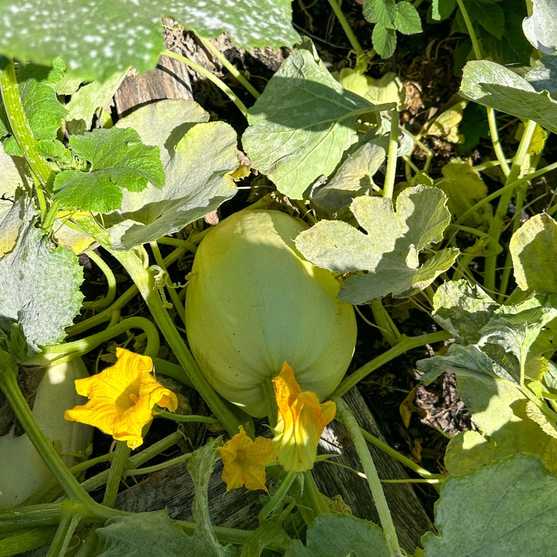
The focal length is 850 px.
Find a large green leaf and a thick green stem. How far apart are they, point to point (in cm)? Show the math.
Large green leaf: at (384, 244), depth ≈ 93.6 cm
Thick green stem: at (505, 205), depth ≈ 111.5 cm
Offset across the image ≈ 19.0 cm
Depth offset = 111.5 − 93.6 = 17.9 cm
Distance = √(offset across the image² + depth offset²) = √(19.0² + 17.9²) = 26.1 cm
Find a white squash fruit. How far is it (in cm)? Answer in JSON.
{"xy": [264, 310], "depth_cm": 91.6}
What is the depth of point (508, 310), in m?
0.893
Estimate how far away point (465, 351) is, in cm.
86.6
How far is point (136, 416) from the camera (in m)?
0.811
